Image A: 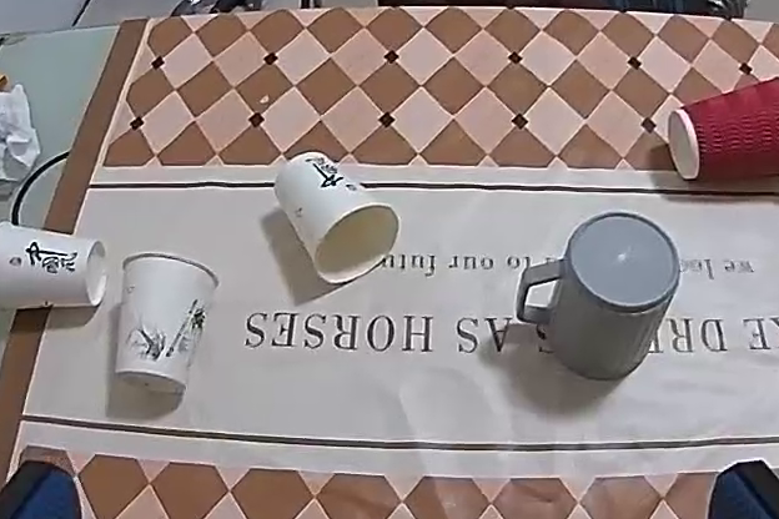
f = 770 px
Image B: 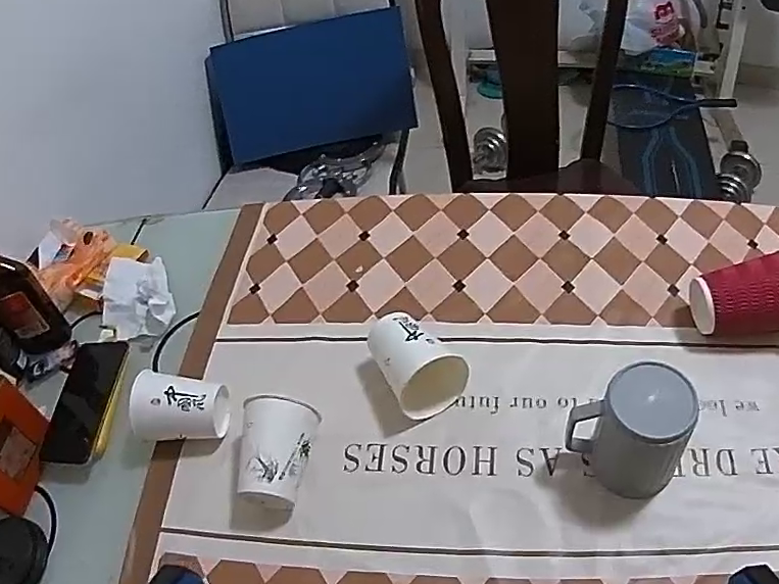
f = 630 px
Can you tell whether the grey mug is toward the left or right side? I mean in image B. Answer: right
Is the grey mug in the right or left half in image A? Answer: right
